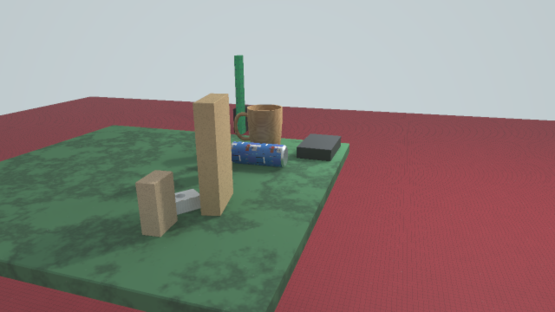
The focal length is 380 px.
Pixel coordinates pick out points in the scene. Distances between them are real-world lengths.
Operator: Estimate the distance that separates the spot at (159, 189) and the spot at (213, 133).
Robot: 122 mm.
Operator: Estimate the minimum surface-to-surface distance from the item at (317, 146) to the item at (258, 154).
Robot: 47 mm.
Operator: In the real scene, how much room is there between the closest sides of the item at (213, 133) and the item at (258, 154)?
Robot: 150 mm.
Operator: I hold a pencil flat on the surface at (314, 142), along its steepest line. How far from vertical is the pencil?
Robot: 90 degrees.
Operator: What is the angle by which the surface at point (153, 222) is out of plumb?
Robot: 0 degrees.
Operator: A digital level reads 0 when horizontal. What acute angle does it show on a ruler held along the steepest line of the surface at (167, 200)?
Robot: 90 degrees.
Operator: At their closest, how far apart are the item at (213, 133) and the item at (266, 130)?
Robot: 253 mm.
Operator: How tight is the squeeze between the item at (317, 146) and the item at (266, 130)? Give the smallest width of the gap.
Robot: 58 mm.
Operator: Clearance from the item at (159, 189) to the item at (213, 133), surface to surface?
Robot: 42 mm.
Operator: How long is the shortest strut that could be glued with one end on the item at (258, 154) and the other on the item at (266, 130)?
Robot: 53 mm.
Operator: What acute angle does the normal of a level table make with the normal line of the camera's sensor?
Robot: 72 degrees.
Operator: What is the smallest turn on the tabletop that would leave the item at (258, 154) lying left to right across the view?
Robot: 16 degrees.
